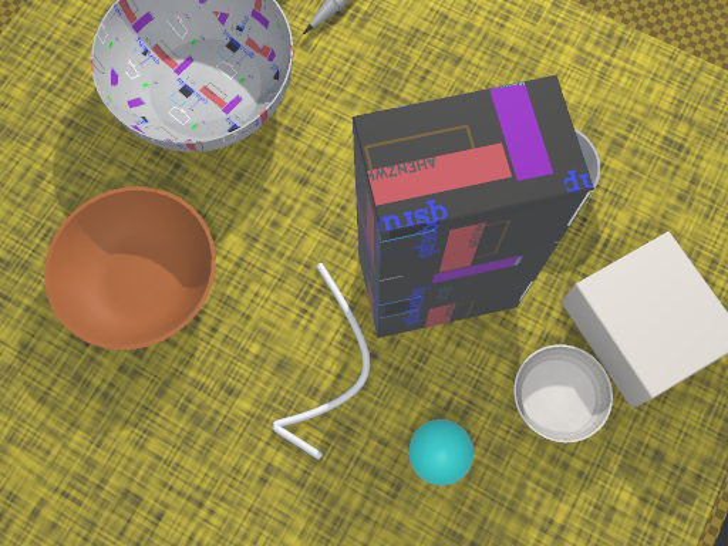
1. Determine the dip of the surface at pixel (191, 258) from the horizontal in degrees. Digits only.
38
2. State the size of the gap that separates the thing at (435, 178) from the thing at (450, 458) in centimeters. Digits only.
7
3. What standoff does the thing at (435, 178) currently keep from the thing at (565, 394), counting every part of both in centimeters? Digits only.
4
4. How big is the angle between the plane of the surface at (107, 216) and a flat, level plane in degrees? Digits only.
53
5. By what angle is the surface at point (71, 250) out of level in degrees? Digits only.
55
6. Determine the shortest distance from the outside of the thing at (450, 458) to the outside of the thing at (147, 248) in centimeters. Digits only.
17
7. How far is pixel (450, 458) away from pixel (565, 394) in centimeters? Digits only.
10
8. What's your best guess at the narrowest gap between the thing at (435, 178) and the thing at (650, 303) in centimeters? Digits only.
3
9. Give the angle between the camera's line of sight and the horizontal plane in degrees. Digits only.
73
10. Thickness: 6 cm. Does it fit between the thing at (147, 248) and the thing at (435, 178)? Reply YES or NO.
YES
